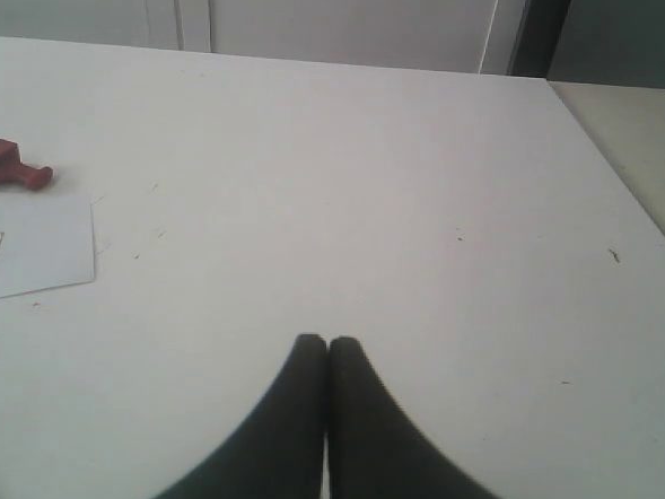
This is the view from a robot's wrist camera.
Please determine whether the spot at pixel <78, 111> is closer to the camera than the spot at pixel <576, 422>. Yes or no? No
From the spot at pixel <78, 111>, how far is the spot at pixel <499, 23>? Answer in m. The direct distance between the spot at pixel <78, 111> and the spot at pixel <499, 23> works out to 0.723m.
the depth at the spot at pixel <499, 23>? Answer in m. Looking through the camera, the spot at pixel <499, 23> is about 0.957m away.
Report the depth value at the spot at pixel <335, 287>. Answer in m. The distance between the lens and the spot at pixel <335, 287> is 0.379m.
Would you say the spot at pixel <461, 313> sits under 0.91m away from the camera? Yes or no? Yes
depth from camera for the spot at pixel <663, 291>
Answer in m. Seen from the camera, the spot at pixel <663, 291> lies at a depth of 0.397m.
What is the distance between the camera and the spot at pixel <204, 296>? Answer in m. The distance between the camera and the spot at pixel <204, 296> comes out to 0.364m.
